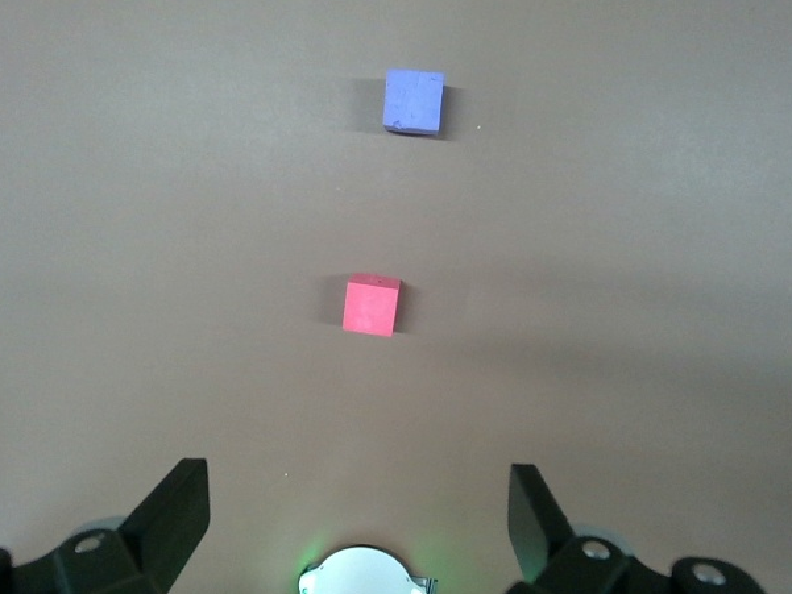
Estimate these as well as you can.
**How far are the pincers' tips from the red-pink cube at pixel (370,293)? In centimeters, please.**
44.0 centimeters

